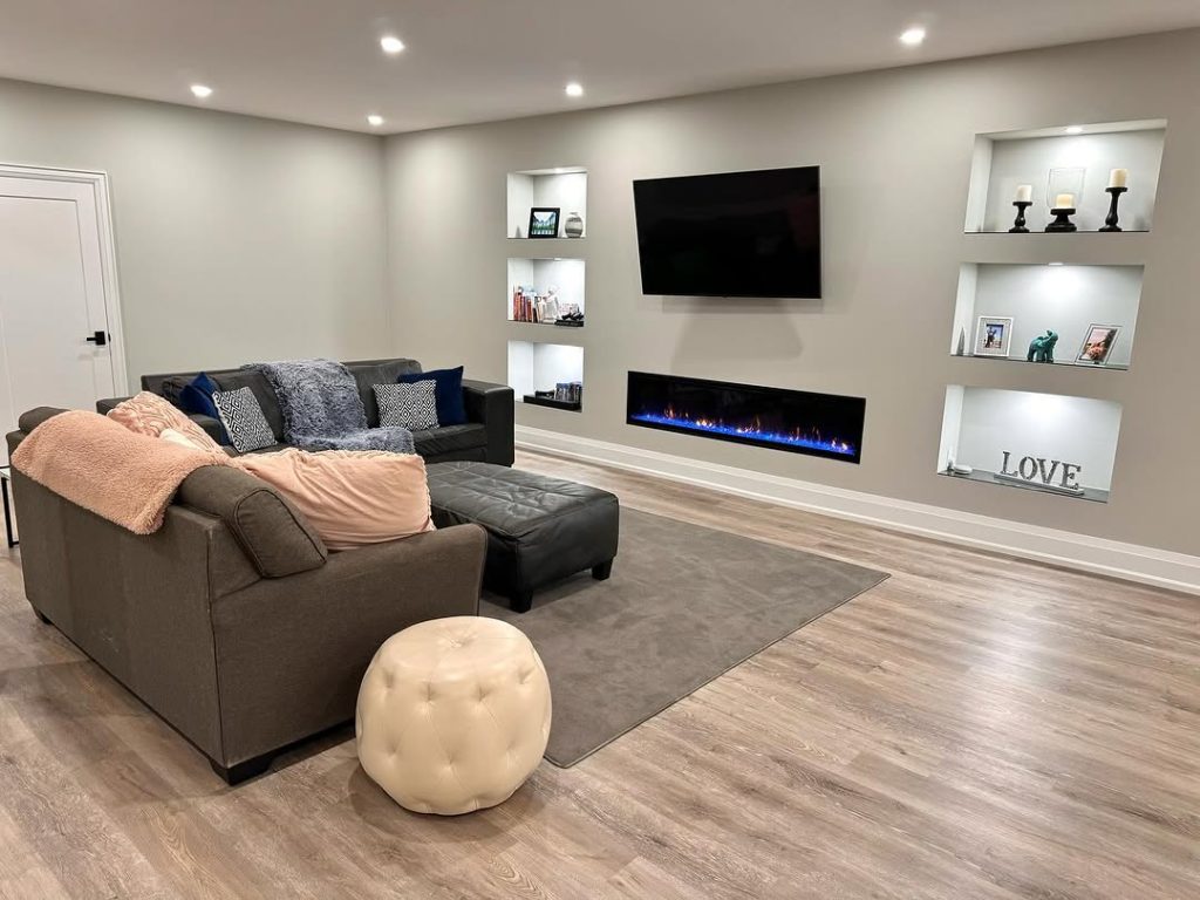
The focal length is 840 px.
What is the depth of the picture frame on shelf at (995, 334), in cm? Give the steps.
Edges: (993, 317), (993, 357)
Actual size ≈ 23.4 cm
Size in pixels = 357 - 317 = 40 px
Depth = focal length · actual size / size in pixels = 840 · 23.4 / 40 = 491.4 cm
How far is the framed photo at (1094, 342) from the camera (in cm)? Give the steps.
Edges: (1105, 326), (1090, 364)
Actual size ≈ 22.5 cm
Size in pixels = √((1105 - 1090)² + (364 - 326)²) = 41 px
Depth = focal length · actual size / size in pixels = 840 · 22.5 / 41 = 461.0 cm
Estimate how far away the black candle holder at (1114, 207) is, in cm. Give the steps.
Edges: (1115, 187), (1110, 232)
Actual size ≈ 23.5 cm
Size in pixels = √((1115 - 1110)² + (232 - 187)²) = 45 px
Depth = focal length · actual size / size in pixels = 840 · 23.5 / 45 = 438.7 cm
